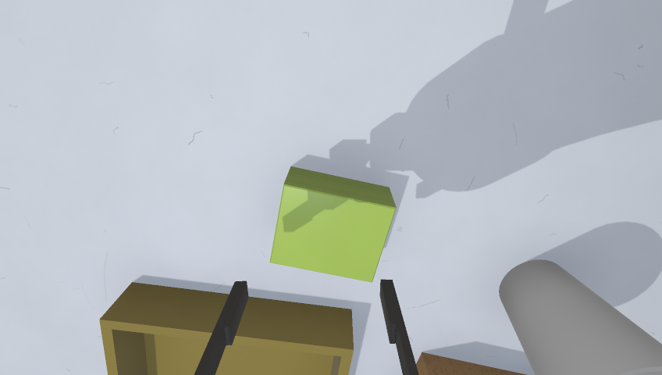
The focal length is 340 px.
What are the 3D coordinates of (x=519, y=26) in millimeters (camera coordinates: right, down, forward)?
(105, -90, 192)

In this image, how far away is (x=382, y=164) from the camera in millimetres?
224

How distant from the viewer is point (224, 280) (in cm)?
26.1

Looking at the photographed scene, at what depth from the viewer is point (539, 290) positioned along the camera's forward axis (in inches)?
8.71

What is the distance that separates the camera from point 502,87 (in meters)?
0.204

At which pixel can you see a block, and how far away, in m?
(332,224), 0.204 m

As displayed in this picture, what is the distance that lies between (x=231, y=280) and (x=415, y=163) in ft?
0.526

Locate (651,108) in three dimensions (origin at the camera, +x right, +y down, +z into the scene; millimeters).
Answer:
(192, -48, 207)

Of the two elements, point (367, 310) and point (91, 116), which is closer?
point (91, 116)

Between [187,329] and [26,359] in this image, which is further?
[26,359]

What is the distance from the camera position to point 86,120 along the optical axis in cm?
21.7

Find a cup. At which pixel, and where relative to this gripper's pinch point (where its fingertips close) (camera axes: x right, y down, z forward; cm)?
(573, 326), offset (14.0, 2.7, 2.1)

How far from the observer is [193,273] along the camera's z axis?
0.260m

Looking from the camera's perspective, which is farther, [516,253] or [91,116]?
[516,253]

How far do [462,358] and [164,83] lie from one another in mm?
304

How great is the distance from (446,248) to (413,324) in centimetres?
7.2

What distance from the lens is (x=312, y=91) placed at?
0.208m

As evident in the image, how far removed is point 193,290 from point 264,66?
176 mm

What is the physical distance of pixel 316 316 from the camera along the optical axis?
257 mm
